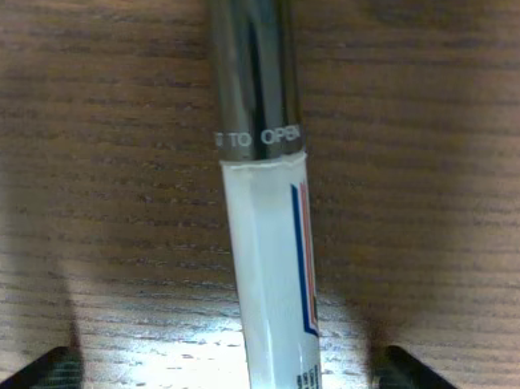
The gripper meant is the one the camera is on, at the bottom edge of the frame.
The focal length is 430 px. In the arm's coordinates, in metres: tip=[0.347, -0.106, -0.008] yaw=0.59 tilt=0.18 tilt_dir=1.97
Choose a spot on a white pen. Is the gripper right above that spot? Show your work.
White pen: pixel (261, 133)
Where the gripper would land: (216, 362)
Gap right in the image ≈ 0.006 m
Gap up in the image ≈ 0.052 m
Image right, in the arm's axes = (cos(yaw), sin(yaw)) = (cos(0.59), sin(0.59)) = (0.831, 0.556)
Image up, in the arm's axes = (-sin(yaw), cos(yaw)) = (-0.556, 0.831)
Move = gap right * image right + gap up * image up = 0.006 * (0.831, 0.556) + 0.052 * (-0.556, 0.831) = (-0.024, 0.047) m
Target = tip + move = (0.347, -0.106) + (-0.024, 0.047) = (0.323, -0.059) m
Length of the move = sqrt((-0.024)^2 + 0.047^2) = 0.053 m
Lined up (within 0.02 m)? 0.053 >= 0.02, so no
